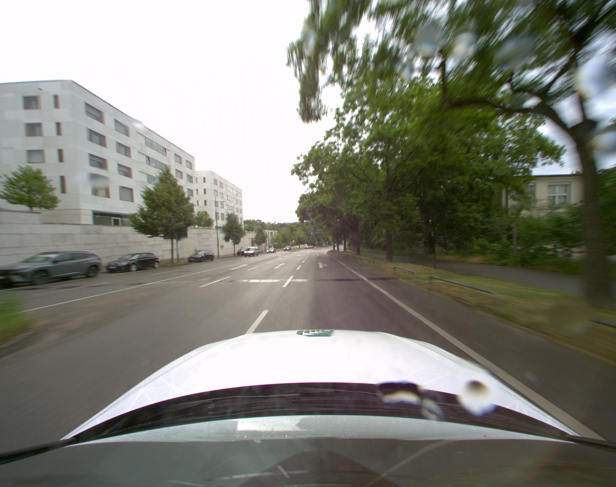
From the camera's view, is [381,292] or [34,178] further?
[34,178]

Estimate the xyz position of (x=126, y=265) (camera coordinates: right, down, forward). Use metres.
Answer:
(-14.02, 1.75, 17.39)

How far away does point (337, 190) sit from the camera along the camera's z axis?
1333cm

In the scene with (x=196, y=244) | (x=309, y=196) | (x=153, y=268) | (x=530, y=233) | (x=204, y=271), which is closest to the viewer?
(x=530, y=233)

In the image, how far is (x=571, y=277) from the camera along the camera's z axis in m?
7.89

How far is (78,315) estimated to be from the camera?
5.48m

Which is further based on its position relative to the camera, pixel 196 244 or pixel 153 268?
pixel 196 244

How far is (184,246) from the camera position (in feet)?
124

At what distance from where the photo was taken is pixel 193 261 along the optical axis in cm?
2799

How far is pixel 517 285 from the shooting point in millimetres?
7030

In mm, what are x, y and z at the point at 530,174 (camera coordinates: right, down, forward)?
(17957, -5492, 18966)

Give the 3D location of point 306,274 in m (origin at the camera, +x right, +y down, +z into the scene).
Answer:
(-0.30, 1.74, 12.41)

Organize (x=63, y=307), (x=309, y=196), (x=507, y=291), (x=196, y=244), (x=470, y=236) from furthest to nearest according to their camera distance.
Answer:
1. (x=196, y=244)
2. (x=309, y=196)
3. (x=470, y=236)
4. (x=63, y=307)
5. (x=507, y=291)

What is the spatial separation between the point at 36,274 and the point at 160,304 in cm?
1104

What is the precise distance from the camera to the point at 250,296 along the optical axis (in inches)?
281

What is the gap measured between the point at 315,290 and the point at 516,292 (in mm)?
5469

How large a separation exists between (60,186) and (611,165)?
151 feet

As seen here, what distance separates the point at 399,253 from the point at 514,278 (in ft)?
56.7

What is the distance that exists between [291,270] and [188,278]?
587 cm

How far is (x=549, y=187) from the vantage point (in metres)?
22.8

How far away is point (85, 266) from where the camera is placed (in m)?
14.0

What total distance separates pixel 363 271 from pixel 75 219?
32635 mm

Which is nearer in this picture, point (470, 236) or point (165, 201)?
point (470, 236)
